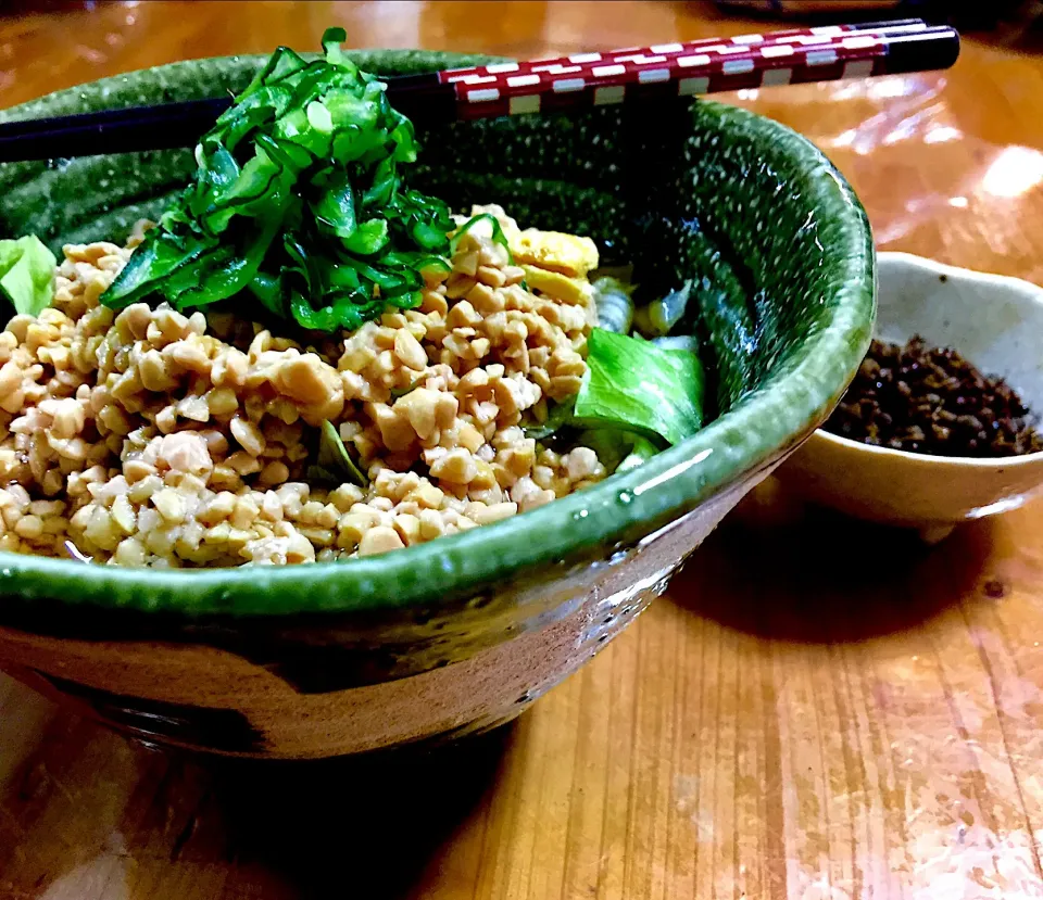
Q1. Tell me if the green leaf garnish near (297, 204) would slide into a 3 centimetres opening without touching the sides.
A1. No.

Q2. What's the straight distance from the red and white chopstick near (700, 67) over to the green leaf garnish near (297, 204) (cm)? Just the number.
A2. 8.8

